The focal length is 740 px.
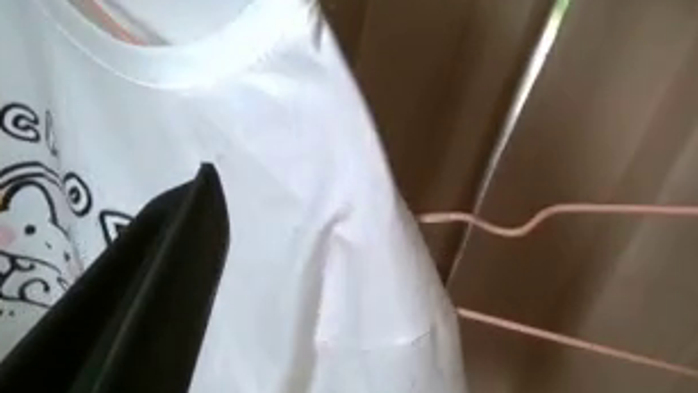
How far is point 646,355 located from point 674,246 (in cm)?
15.9

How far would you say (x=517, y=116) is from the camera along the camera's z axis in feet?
2.724

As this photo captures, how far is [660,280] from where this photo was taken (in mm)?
732

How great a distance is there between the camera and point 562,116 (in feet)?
2.544

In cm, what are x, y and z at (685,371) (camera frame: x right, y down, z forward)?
(36.7, 19.1, 74.7)

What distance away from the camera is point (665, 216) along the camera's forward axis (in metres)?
0.696

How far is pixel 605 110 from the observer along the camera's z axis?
2.394ft

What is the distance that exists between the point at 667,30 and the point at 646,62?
0.039 m

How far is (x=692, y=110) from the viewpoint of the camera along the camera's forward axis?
0.637m

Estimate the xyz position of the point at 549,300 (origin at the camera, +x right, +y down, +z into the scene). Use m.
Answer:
(0.256, 0.133, 0.902)

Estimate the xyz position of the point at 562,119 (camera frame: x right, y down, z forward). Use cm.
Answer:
(23.3, -8.3, 77.5)

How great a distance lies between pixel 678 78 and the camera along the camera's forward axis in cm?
64.2

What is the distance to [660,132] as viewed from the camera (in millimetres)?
677

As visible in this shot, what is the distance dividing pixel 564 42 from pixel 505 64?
0.096 metres

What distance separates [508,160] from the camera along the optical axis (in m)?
0.865
